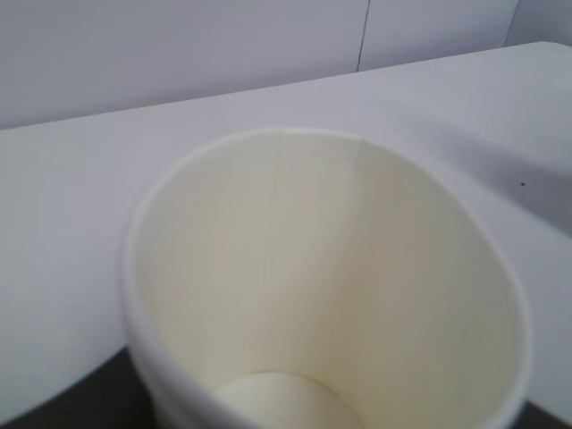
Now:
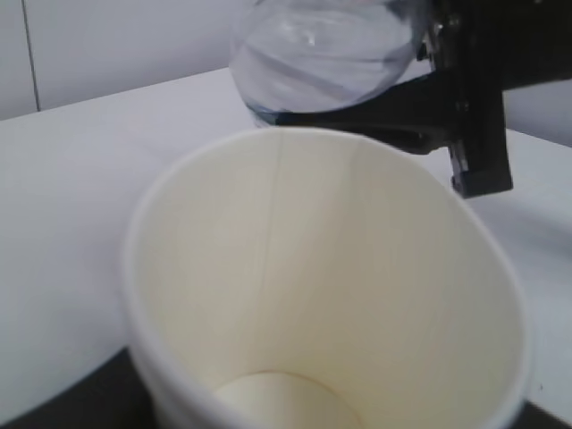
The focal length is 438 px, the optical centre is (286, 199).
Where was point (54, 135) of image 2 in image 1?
[382, 91]
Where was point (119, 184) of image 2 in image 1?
[452, 136]
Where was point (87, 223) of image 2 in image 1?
[440, 163]
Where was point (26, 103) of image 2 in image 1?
[351, 63]
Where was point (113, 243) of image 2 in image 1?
[469, 182]
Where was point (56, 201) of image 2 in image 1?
[407, 142]
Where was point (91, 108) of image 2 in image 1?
[401, 72]
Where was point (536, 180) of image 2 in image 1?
out of view
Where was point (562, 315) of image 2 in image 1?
out of view
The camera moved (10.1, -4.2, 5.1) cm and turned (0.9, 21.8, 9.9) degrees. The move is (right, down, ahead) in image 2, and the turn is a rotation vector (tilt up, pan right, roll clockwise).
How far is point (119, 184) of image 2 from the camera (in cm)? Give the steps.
In image 1: (452, 136)
Lens distortion: small
Corrected for the turn = (452, 136) rotated by (-0.9, -21.8, -9.9) degrees = (267, 135)
Parallax in x = 267 - 119 = 148 px
Pixels from centre = 267 - 286 = -19 px
Depth = (focal length * move right - pixels from centre * move ahead) / parallax = (438 * 10.1 - (-19) * 5.1) / 148 = (4423.8 - (-96.9)) / 148 = 4520.7 / 148 = 30.5 cm
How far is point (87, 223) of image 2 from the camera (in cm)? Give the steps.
In image 1: (440, 163)
Lens distortion: small
Corrected for the turn = (440, 163) rotated by (-0.9, -21.8, -9.9) degrees = (261, 161)
Parallax in x = 261 - 87 = 174 px
Pixels from centre = 261 - 286 = -25 px
Depth = (focal length * move right - pixels from centre * move ahead) / parallax = (438 * 10.1 - (-25) * 5.1) / 174 = (4423.8 - (-127.5)) / 174 = 4551.3 / 174 = 26.2 cm
